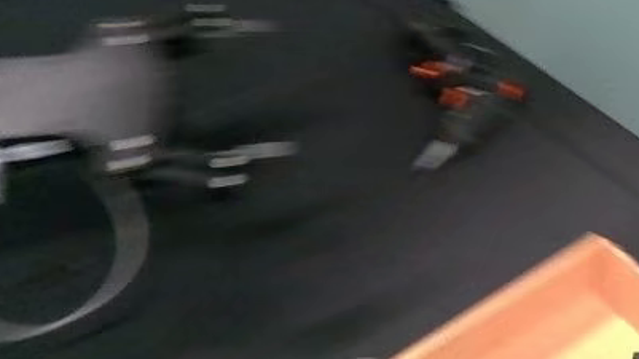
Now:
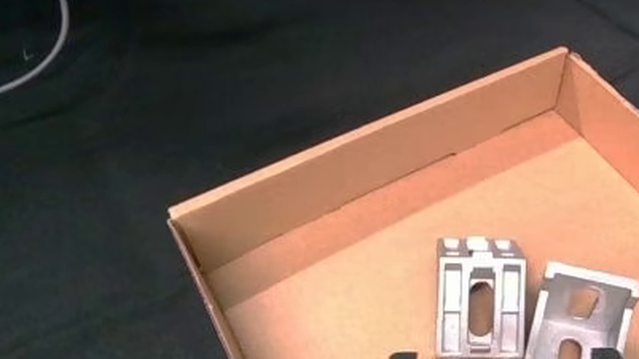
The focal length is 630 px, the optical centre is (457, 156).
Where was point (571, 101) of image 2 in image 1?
[609, 283]
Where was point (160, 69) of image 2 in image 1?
[212, 271]
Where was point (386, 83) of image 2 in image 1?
[430, 270]
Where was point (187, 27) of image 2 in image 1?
[232, 222]
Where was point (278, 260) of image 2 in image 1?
out of view
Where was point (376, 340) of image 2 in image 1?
out of view
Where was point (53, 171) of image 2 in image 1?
out of view
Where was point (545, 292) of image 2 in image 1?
out of view
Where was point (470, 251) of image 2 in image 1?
out of view
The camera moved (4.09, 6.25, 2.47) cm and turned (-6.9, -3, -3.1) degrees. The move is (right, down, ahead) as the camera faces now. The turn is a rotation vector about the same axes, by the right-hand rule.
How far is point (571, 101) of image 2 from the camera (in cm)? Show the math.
In image 1: (609, 283)
Lens distortion: small
Without the rotation = (609, 283) rotated by (6.9, 3, 3.1) degrees = (636, 216)
Disparity in y = 216 - 101 = 115 px
Pixels from centre = 216 - 156 = 60 px
Depth = (focal length * move down - pixels from centre * move ahead) / disparity = (630 * 6.25 - 60 * 2.47) / 115 = (3937.5 - 148.2) / 115 = 3789.3 / 115 = 33.0 cm
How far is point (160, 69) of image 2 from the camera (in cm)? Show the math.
In image 1: (212, 271)
Lens distortion: small
Without the rotation = (212, 271) rotated by (6.9, 3, 3.1) degrees = (249, 180)
Disparity in y = 180 - 69 = 111 px
Pixels from centre = 180 - 156 = 24 px
Depth = (focal length * move down - pixels from centre * move ahead) / disparity = (630 * 6.25 - 24 * 2.47) / 111 = (3937.5 - 59.28) / 111 = 3878.22 / 111 = 34.9 cm
